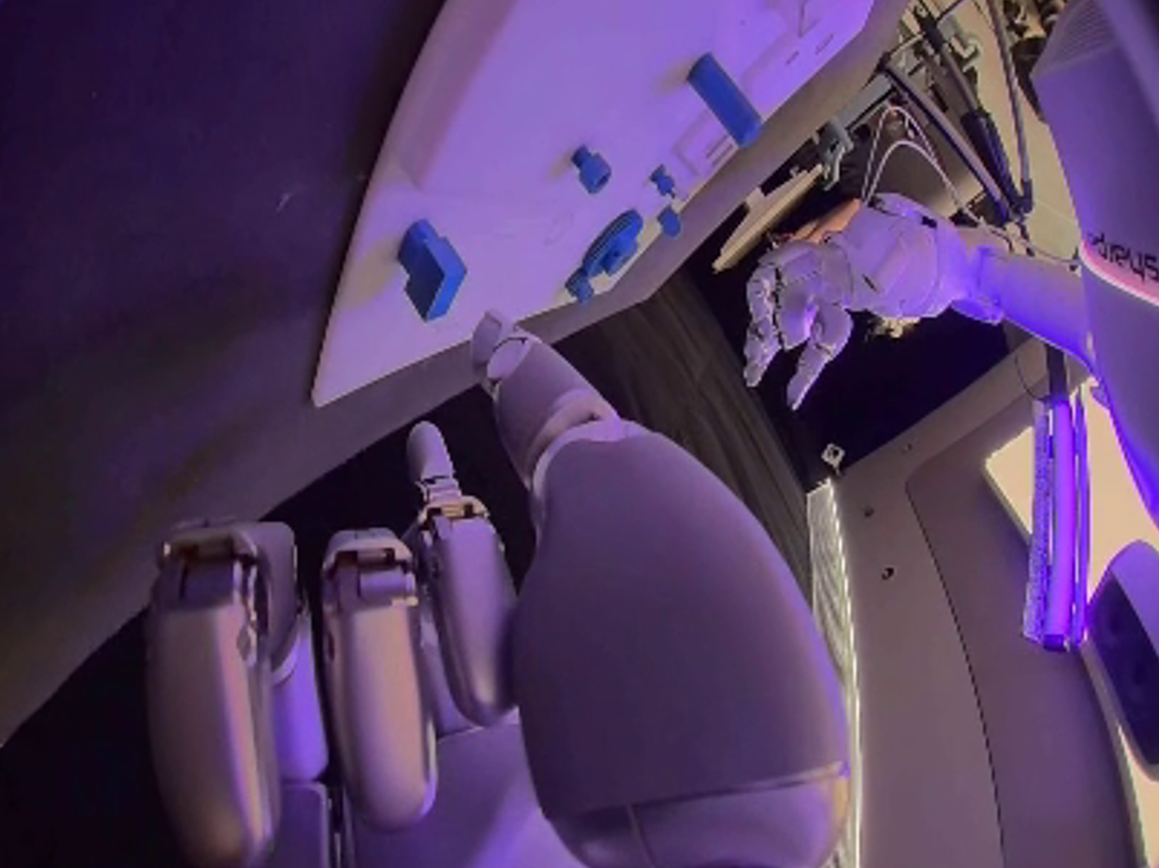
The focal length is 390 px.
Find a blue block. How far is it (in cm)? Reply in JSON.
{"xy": [433, 269], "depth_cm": 13.2}
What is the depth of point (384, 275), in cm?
14.6
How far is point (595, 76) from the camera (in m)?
0.10
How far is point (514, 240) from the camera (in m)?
0.20
